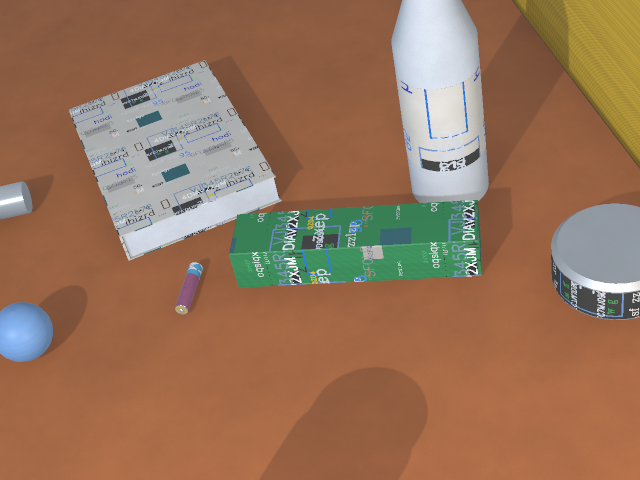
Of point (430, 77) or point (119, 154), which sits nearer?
point (430, 77)

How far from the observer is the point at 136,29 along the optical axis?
3.627 feet

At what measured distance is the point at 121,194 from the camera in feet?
2.875

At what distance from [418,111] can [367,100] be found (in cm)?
18.2

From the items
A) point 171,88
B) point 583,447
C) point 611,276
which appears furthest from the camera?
point 171,88

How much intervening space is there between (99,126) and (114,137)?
2.4cm

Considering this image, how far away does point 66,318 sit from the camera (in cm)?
82.3

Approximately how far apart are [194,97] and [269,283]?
0.743ft

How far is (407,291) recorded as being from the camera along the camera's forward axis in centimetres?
78.6

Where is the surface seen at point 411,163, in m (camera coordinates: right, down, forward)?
(0.069, -0.058, 0.829)

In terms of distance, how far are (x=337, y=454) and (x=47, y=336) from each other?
23.3 cm

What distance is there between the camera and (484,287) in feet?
2.548

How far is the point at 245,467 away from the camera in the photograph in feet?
2.293

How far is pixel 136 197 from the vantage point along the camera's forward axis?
0.870 meters

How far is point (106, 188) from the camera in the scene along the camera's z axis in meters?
0.885

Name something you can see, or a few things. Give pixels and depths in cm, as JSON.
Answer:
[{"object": "battery", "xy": [188, 288], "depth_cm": 81.0}, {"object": "box", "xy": [357, 244], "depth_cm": 77.7}]

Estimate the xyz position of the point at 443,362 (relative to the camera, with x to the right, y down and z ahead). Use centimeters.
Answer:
(8.3, 8.2, 73.4)

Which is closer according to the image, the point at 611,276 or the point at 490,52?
the point at 611,276
